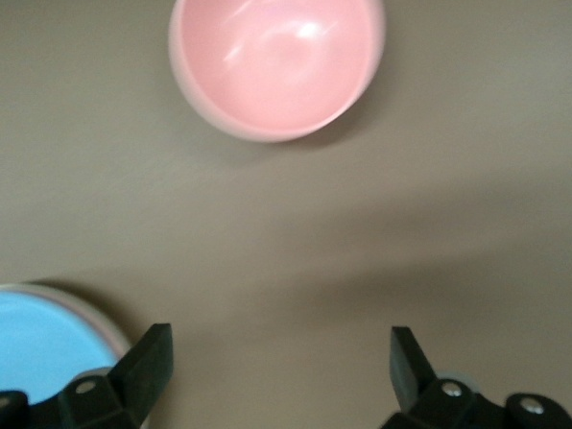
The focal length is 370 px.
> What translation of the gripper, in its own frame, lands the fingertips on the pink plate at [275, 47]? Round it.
Left 1 cm, up 16 cm and forward 15 cm.
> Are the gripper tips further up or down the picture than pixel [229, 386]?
Up.
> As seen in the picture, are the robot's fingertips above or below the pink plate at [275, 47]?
Below.
